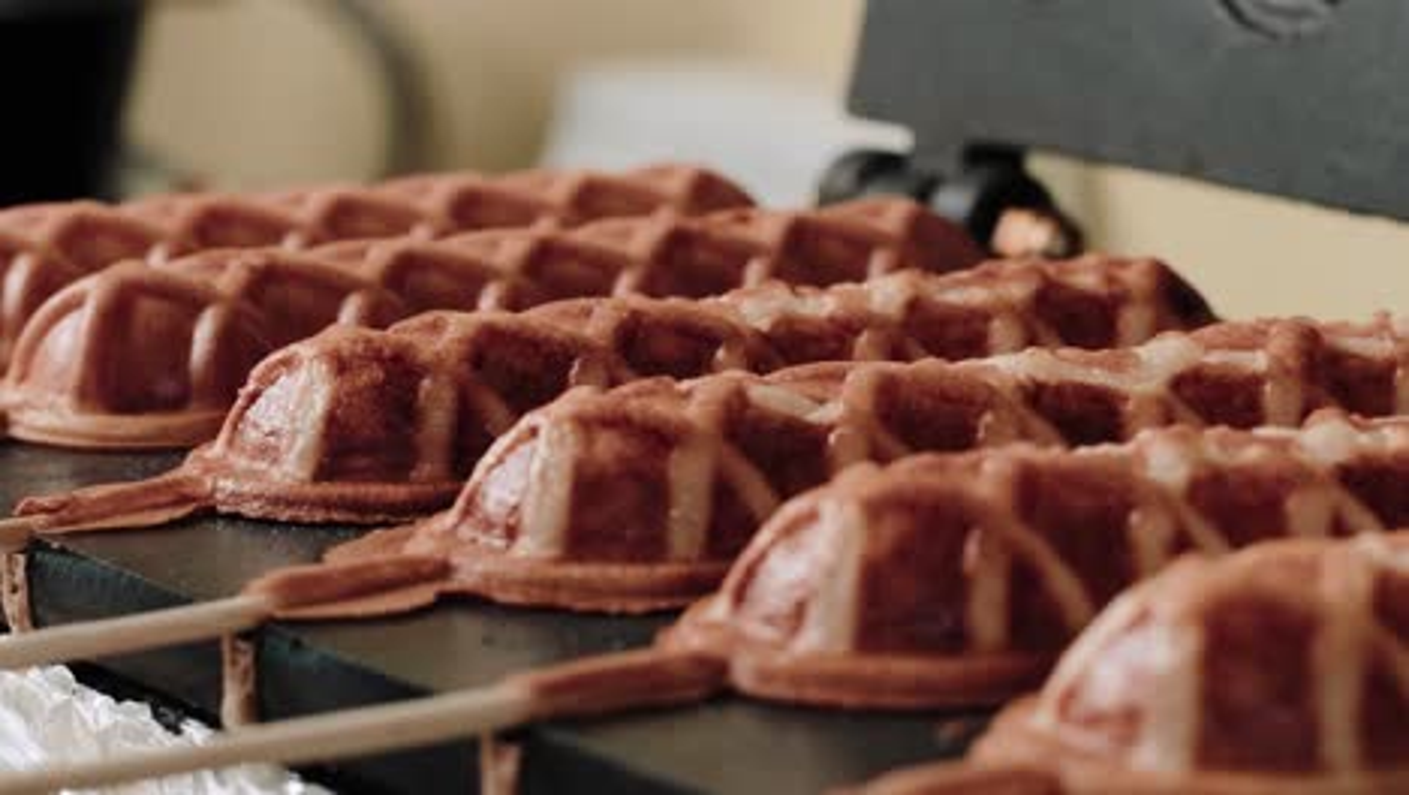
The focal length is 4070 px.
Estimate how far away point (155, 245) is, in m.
0.563
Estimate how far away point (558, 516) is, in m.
0.428
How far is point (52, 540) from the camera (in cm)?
45.6
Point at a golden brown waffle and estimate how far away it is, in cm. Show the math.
Position in the image: (513, 368)
Edges: (25, 504), (1163, 269)
Size in pixels = sqrt((1163 - 25)^2 + (504 - 269)^2) = 1162 px
Physical size ≈ 13.5 cm
Distance from the camera = focal length * physical size / size in pixels = 4070 * 13.5 / 1162 = 47.3 cm
